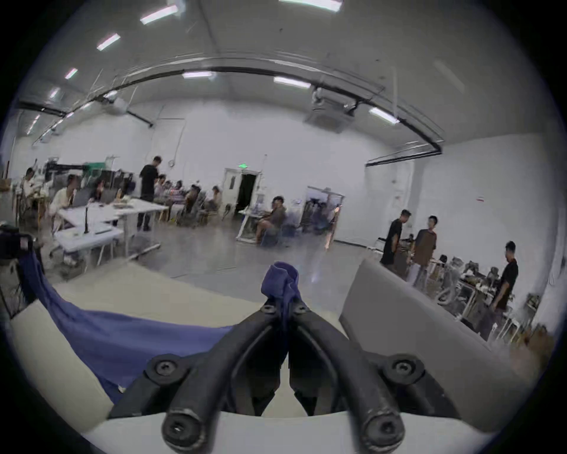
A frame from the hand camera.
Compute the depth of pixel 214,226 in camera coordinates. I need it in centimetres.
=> Close to 506.6 centimetres.
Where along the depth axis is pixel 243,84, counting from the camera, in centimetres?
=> Somewhere near 476.4 centimetres.
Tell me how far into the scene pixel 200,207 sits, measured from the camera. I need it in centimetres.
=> Close to 438.9 centimetres.
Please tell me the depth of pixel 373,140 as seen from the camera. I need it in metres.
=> 6.513 metres or so.
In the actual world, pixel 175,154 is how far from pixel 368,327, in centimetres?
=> 851.7 centimetres
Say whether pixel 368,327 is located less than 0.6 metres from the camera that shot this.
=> no
